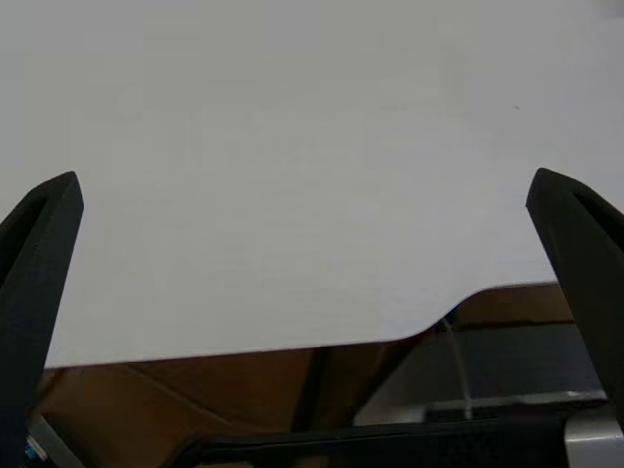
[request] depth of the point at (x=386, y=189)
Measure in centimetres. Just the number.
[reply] 35.2
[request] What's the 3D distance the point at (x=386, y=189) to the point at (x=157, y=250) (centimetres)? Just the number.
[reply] 13.7
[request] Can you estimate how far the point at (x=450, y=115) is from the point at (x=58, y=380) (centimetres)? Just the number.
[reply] 91.4
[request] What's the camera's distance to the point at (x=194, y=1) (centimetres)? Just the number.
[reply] 36.7
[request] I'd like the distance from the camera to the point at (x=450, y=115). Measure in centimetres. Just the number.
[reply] 36.4
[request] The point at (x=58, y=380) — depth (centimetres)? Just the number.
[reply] 102.9
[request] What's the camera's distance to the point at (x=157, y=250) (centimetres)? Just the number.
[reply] 33.4
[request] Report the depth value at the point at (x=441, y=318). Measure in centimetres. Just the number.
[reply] 34.0
